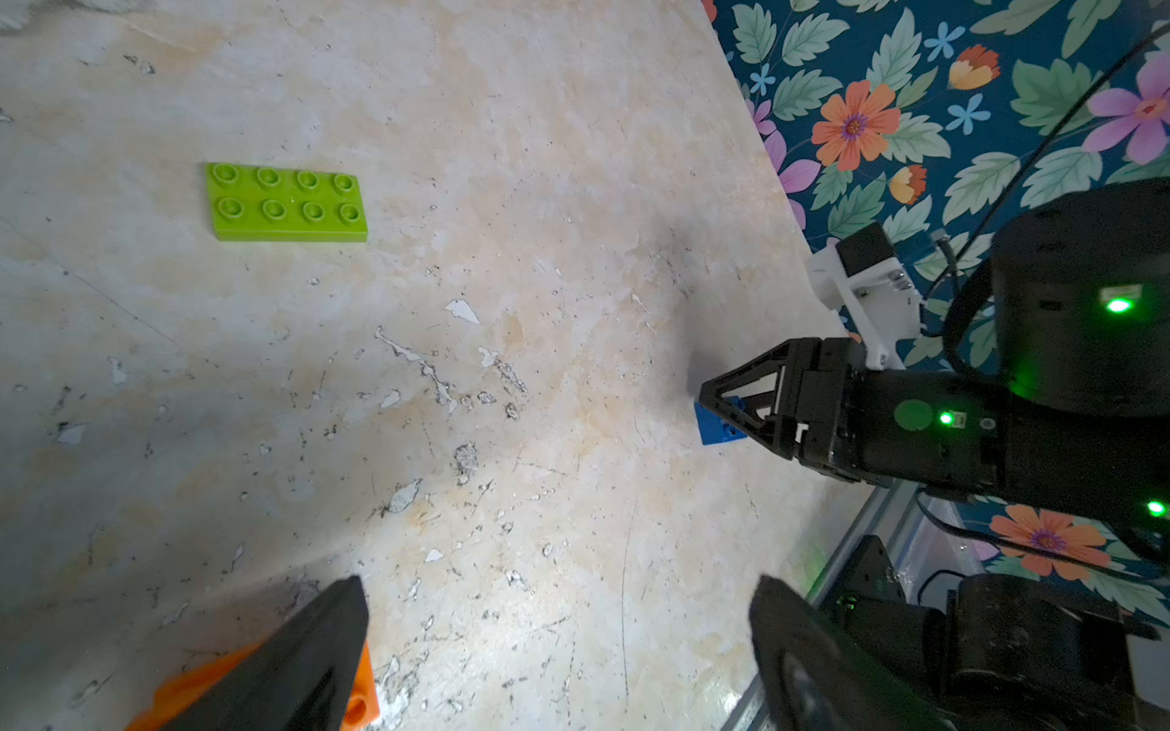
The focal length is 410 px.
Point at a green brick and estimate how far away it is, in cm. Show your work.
Location: (270, 204)
Opposite edges: (286, 240), (287, 169)
Size in the image = sqrt((287 - 286)^2 + (240 - 169)^2) = 71 px
True size: about 3.4 cm
Distance from the camera = focal length * true size / size in the image = 410 * 3.4 / 71 = 19.6 cm
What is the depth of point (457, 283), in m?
0.246
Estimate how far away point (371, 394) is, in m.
0.207
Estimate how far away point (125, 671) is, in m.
0.144
